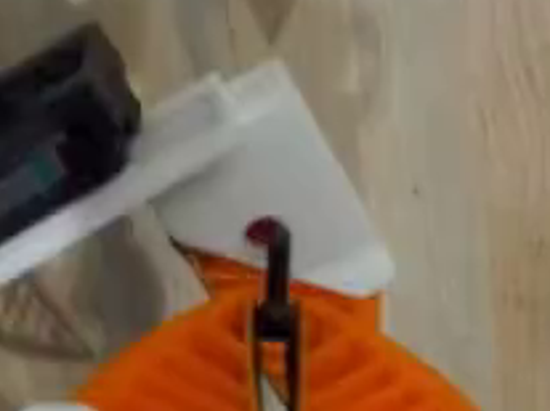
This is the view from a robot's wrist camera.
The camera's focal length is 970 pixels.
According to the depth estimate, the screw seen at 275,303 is 18.4 cm from the camera.
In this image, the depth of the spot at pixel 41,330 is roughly 41.6 cm.
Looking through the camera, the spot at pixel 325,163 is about 21.0 cm away.
